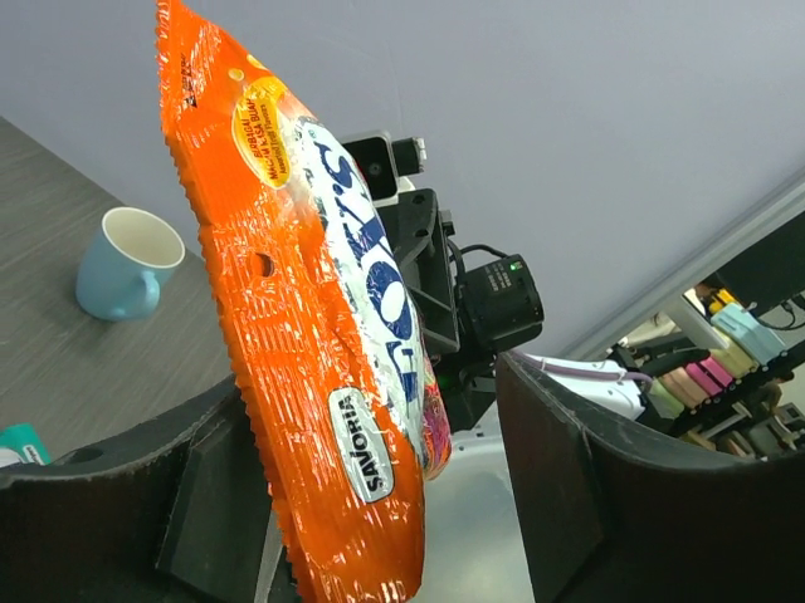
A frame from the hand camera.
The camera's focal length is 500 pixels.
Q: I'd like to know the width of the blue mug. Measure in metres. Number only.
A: 0.078
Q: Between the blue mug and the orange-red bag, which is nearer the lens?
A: orange-red bag
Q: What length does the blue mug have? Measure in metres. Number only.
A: 0.120
